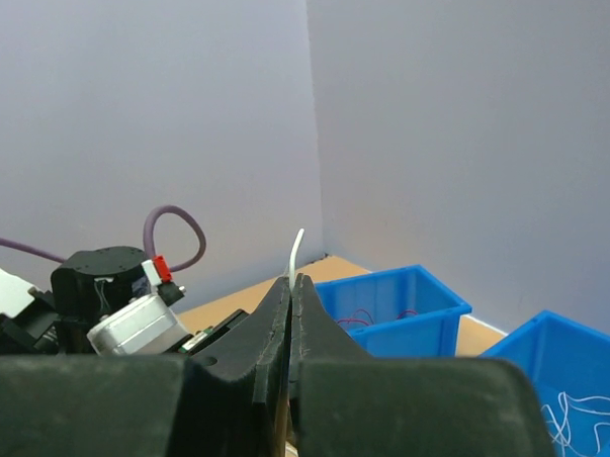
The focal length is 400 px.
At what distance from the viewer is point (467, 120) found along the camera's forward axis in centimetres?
63.8

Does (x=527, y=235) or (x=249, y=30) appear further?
(x=249, y=30)

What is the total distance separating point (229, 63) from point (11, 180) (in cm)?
43.2

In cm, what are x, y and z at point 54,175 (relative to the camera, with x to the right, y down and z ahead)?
(-41.6, -8.8, 66.2)

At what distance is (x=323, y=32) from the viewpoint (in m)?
0.849

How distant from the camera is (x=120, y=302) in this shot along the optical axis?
0.319 metres

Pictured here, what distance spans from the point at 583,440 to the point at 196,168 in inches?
29.28

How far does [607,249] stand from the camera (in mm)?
522

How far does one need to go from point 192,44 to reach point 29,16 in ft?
0.817

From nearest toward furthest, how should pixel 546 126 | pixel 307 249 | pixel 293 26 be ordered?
pixel 546 126
pixel 293 26
pixel 307 249

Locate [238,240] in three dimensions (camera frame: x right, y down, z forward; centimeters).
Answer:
(-14.9, 2.6, 89.7)

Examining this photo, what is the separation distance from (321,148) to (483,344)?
0.553 metres

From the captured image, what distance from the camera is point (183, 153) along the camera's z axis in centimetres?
77.9

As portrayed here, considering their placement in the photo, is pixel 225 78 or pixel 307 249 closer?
pixel 225 78

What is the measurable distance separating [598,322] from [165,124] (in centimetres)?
77.4

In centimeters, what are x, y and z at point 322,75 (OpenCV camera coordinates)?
(3.8, -33.9, 88.8)

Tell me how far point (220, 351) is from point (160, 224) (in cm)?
75.5

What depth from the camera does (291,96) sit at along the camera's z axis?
890 millimetres

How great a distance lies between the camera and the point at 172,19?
0.711m

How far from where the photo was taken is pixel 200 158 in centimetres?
80.3

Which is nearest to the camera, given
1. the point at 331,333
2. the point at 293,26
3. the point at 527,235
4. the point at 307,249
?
the point at 331,333

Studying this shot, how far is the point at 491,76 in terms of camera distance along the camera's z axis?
59.0cm

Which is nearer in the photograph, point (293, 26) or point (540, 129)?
point (540, 129)
